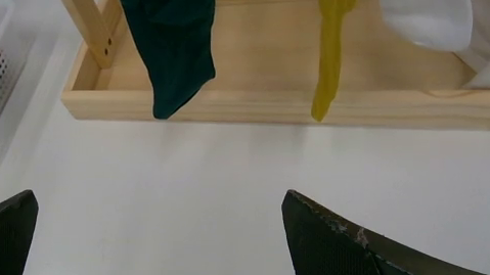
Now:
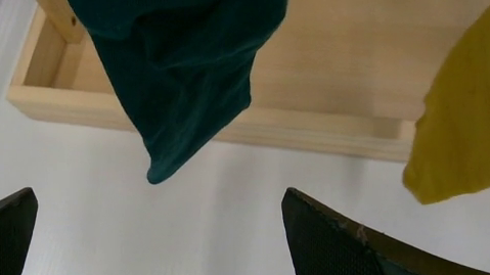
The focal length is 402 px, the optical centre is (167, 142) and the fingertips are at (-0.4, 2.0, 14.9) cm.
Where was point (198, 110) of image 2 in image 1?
[180, 67]
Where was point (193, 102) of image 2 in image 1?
[176, 59]
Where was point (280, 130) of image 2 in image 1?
[244, 104]
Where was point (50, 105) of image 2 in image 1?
[91, 101]
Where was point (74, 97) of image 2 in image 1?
[108, 94]
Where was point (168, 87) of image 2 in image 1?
[159, 42]
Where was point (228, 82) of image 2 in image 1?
[196, 53]
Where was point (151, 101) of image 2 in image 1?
[152, 46]
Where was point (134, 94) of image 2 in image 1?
[142, 39]
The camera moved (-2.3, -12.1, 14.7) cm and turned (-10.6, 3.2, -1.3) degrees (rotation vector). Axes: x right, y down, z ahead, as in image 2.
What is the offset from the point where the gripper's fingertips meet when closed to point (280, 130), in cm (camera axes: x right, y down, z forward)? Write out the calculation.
In image 1: (244, 104)
Lens distortion: small
With the camera's turn undone = (244, 104) rotated by (10.6, -3.2, 1.3) degrees = (225, 29)
Disparity in y = 29 - 130 = -101 px
Pixels from centre = 29 - 142 = -113 px
Depth = (focal length × move down - pixels from centre × move ahead) / disparity = (402 × (-12.1) - (-113) × 14.7) / (-101) = (-4864.2 - (-1661.1)) / (-101) = -3203.1 / (-101) = 31.7 cm
Right of the camera = (x - centre x) × depth / focal length = (280 - 167) × 31.7 / 402 = 8.9 cm
Down from the camera = (y - centre y) × depth / focal length = (130 - 142) × 31.7 / 402 = -0.9 cm
From the fingertips = (right, down, depth) - fingertips = (8.9, -0.9, 31.7) - (-0.4, 2.0, 14.9) = (9.3, -2.9, 16.8) cm
Between the fingers? no
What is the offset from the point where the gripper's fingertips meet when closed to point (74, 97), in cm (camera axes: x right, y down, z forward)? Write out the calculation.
In image 1: (108, 94)
Lens distortion: small
With the camera's turn undone = (108, 94) rotated by (10.6, -3.2, 1.3) degrees = (84, 13)
Disparity in y = 13 - 97 = -84 px
Pixels from centre = 13 - 142 = -129 px
Depth = (focal length × move down - pixels from centre × move ahead) / disparity = (402 × (-12.1) - (-129) × 14.7) / (-84) = (-4864.2 - (-1896.3)) / (-84) = -2967.9 / (-84) = 35.3 cm
Right of the camera = (x - centre x) × depth / focal length = (74 - 167) × 35.3 / 402 = -8.2 cm
Down from the camera = (y - centre y) × depth / focal length = (97 - 142) × 35.3 / 402 = -4.0 cm
From the fingertips = (right, down, depth) - fingertips = (-8.2, -4.0, 35.3) - (-0.4, 2.0, 14.9) = (-7.8, -6.0, 20.4) cm
Between the fingers? no
